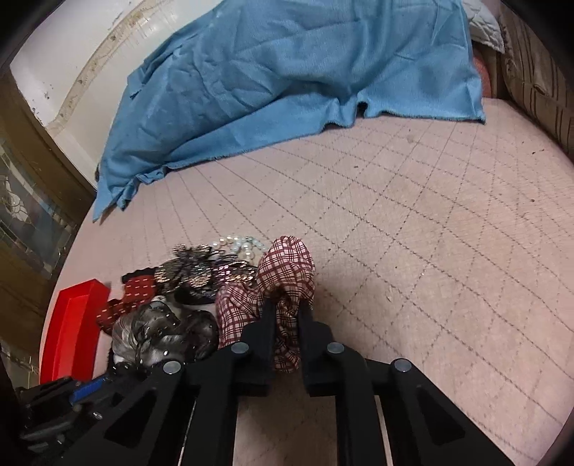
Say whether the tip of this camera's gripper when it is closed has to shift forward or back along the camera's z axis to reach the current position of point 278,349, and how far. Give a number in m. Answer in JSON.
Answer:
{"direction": "back", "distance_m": 0.021}

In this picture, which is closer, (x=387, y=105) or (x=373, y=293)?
(x=373, y=293)

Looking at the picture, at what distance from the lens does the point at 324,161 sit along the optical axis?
24.0 cm

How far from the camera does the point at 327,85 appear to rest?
28.2cm

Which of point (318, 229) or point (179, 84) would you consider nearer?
point (318, 229)

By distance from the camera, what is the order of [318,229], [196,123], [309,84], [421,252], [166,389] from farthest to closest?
[196,123], [309,84], [318,229], [421,252], [166,389]

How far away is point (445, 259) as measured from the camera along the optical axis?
0.130 meters

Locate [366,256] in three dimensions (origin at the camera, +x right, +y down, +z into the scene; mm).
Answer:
(63, 7, 159)

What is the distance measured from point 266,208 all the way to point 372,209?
10.8 cm

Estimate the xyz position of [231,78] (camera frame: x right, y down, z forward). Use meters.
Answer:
(-0.087, -0.284, 0.281)

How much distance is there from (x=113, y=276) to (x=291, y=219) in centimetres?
31.1

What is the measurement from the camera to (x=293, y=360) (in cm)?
10.8

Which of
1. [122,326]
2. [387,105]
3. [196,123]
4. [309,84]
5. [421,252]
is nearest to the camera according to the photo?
[122,326]

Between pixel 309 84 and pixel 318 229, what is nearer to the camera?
pixel 318 229

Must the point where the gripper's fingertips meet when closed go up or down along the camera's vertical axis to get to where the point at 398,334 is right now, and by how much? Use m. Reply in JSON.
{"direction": "down", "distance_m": 0.019}

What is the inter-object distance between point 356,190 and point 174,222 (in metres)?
0.245

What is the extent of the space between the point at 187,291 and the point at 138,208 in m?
0.354

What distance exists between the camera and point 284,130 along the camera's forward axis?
0.316 m

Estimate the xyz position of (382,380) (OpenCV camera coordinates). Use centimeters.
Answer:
(3.5, 4.7, 6.2)

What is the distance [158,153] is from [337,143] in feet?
1.302

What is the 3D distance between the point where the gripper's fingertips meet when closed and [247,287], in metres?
0.033

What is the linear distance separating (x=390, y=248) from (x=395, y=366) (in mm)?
108

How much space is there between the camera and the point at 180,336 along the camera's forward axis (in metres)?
0.103

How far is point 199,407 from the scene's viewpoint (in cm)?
4.8

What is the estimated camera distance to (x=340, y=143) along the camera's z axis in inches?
9.93

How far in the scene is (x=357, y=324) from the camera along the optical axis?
135mm

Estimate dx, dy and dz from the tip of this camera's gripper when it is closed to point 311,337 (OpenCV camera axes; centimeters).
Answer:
(1.1, 0.1, -4.3)
